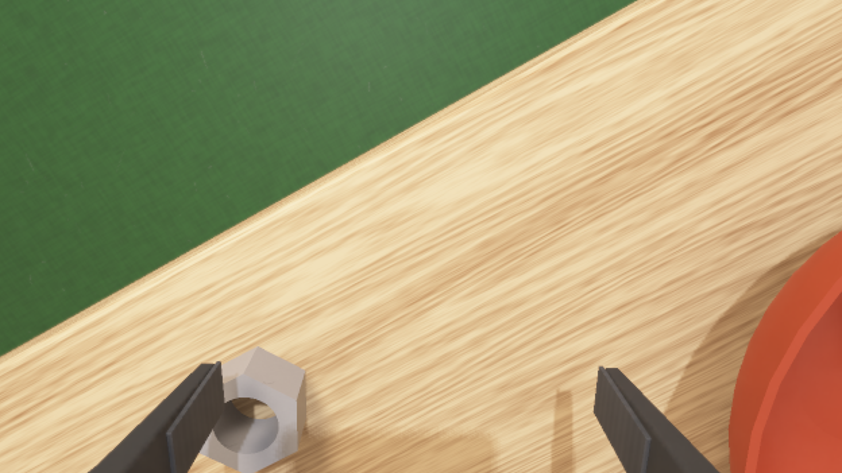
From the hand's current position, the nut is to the left.
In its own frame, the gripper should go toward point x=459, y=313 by 0.017 m to the right and 0.006 m up.
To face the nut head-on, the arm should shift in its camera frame down.
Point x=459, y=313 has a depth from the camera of 0.166 m.
